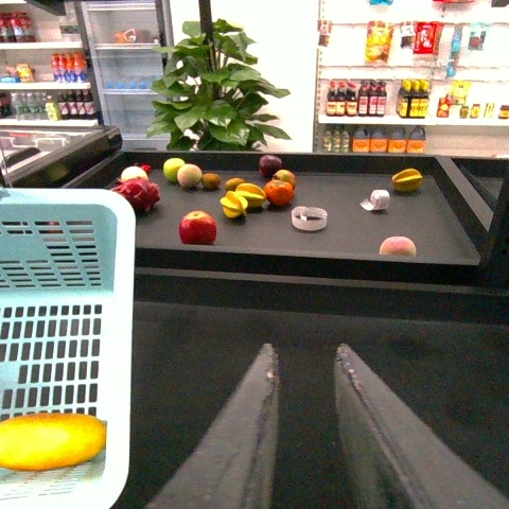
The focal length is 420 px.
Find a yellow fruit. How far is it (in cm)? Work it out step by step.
Pixel: (35, 440)
Edge pixels: (43, 413), (43, 470)
Span in the image = 470 - 413 = 57 px
True span ≈ 5.3 cm
Distance from the camera = focal length * true span / span in the image = 420 * 5.3 / 57 = 39.1 cm
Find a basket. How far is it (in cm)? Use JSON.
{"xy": [29, 267], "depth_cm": 49.3}
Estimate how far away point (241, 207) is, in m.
1.17
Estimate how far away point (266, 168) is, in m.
1.42
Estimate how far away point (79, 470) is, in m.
0.42
